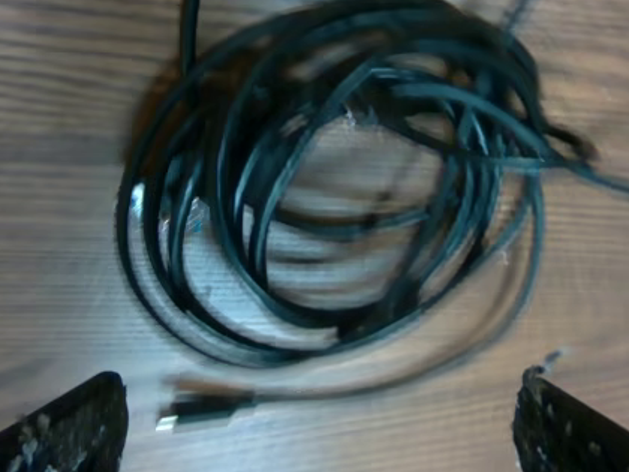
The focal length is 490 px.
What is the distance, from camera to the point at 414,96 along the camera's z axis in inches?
6.06

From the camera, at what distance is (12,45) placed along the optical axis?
0.138m

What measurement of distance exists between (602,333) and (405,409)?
0.336ft

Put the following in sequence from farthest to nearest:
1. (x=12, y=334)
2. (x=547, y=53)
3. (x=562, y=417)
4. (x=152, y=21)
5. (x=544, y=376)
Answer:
1. (x=544, y=376)
2. (x=12, y=334)
3. (x=547, y=53)
4. (x=152, y=21)
5. (x=562, y=417)

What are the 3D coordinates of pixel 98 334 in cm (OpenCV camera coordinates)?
(-8.3, 3.8, 18.9)

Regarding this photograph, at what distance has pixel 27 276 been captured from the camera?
0.567ft

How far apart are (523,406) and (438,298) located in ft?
0.372

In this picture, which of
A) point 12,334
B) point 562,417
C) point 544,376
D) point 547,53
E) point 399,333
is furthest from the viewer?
point 544,376

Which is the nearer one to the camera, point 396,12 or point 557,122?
point 396,12

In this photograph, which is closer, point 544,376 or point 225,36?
point 225,36

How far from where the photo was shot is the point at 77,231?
0.550 feet

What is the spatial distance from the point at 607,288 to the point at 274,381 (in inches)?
6.13

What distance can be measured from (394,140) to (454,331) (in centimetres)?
9.6

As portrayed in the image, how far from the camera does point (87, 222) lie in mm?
167

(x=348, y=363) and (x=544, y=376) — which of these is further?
(x=544, y=376)

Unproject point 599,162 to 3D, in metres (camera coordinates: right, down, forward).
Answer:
(0.111, -0.029, 0.185)

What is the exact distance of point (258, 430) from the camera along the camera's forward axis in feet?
0.744

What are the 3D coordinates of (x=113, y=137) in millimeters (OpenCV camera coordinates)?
(-64, -31, 154)

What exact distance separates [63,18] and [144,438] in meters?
0.172

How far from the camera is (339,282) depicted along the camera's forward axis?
0.194 meters

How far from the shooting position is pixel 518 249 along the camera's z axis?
0.654ft

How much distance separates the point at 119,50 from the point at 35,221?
0.212 ft

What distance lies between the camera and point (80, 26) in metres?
0.138
